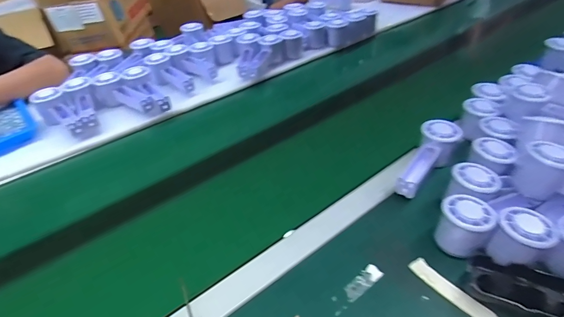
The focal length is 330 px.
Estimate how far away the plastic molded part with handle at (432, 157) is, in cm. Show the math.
Opposite edges: (446, 120), (411, 198)
Physical size ≈ 13.4 cm
Size in the image = sqrt((446 - 411)^2 + (198 - 120)^2) = 85 px
Distance from the camera = focal length * physical size / size in the image = 330 * 13.4 / 85 = 52.0 cm
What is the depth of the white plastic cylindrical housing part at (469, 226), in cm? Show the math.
Opposite edges: (436, 226), (496, 226)
Physical size ≈ 7.3 cm
Size in the image = 496 - 436 = 60 px
Distance from the camera = focal length * physical size / size in the image = 330 * 7.3 / 60 = 40.1 cm
